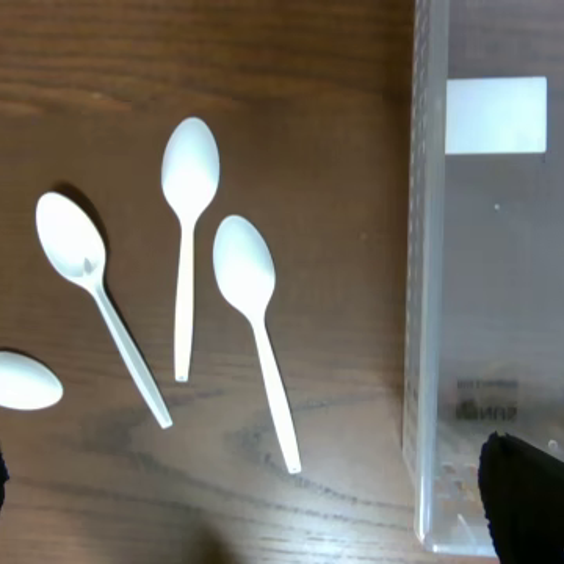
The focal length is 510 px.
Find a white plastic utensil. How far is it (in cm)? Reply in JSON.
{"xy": [191, 166], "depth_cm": 32.1}
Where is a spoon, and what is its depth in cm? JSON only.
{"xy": [243, 263], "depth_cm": 32.3}
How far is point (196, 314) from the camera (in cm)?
33.0
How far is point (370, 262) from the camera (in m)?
0.318
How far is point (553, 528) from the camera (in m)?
0.073
